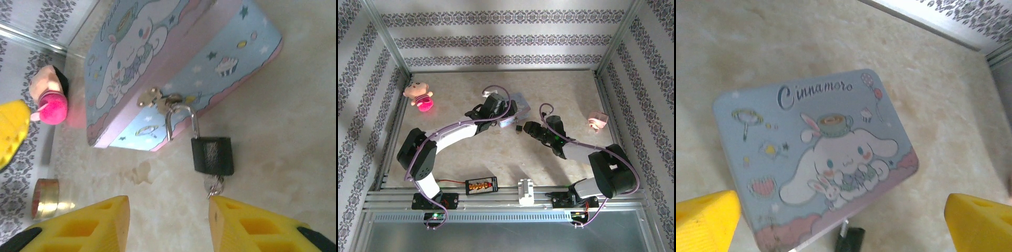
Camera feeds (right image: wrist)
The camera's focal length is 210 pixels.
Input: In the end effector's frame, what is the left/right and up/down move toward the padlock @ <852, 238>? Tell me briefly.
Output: You'd go 0.3 inches to the right and 5.4 inches down.
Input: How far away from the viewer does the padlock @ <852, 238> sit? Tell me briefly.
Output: The depth is 8.8 inches.
